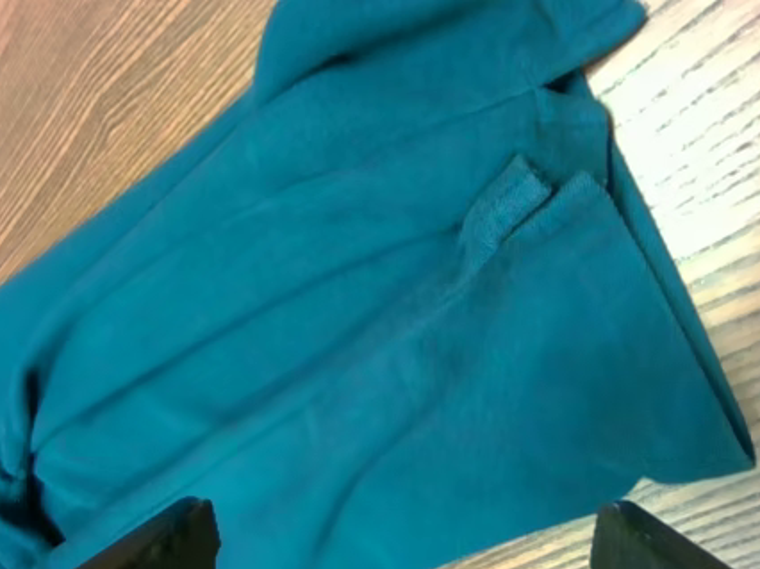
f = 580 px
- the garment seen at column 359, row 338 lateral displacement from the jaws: left by 2 centimeters
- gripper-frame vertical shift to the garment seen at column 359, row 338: down by 4 centimeters
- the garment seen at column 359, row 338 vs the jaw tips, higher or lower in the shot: higher
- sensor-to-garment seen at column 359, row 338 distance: 26 centimeters
